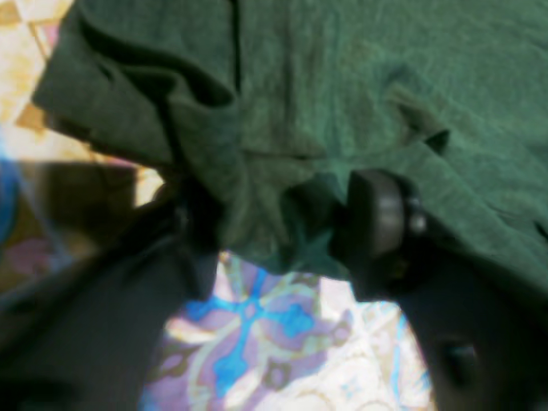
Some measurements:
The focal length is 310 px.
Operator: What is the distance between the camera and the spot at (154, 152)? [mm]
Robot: about 98 mm
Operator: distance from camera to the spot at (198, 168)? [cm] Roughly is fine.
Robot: about 10 cm
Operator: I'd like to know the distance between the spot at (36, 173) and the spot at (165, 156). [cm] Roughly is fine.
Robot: about 4 cm
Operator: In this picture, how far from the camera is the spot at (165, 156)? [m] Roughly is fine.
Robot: about 0.10 m
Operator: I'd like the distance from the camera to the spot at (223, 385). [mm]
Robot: about 122 mm
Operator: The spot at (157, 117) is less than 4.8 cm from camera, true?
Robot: no
